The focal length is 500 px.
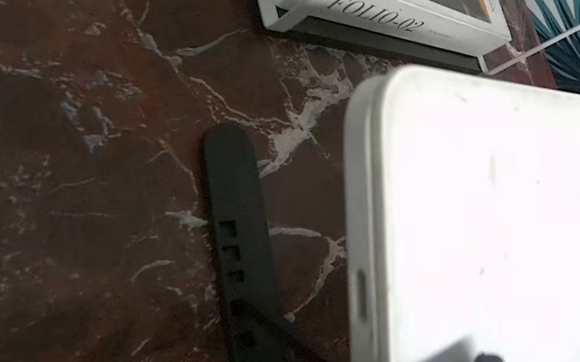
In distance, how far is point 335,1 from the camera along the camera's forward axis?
0.314 meters

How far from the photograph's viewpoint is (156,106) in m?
0.255

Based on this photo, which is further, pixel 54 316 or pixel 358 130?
pixel 54 316

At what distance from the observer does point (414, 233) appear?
0.085 meters

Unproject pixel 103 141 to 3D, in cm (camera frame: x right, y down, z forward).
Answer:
(-7.4, -1.8, 23.5)

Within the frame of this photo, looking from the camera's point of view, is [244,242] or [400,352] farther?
[244,242]

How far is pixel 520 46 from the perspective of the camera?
24.84 inches

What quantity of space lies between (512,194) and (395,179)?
0.145 ft

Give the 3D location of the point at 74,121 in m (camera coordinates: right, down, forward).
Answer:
(-0.083, -0.025, 0.230)

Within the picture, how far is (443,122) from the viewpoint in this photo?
9.2cm

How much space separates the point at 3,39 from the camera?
0.222 metres

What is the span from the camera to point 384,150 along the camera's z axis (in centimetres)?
8.1

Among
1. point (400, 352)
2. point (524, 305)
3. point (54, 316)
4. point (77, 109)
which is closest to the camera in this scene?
point (400, 352)

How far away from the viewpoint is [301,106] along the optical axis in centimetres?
31.6

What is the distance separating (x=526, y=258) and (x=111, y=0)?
22.0cm

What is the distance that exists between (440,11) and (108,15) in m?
0.240

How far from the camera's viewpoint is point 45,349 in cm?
20.6

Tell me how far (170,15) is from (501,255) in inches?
8.73

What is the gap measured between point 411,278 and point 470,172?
1.05 inches

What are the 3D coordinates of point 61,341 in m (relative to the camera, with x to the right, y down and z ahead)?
(-0.074, 0.049, 0.209)

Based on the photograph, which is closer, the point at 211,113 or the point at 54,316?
the point at 54,316

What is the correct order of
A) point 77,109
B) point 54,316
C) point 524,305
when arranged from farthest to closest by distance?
point 77,109
point 54,316
point 524,305

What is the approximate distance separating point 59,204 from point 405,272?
0.170 metres
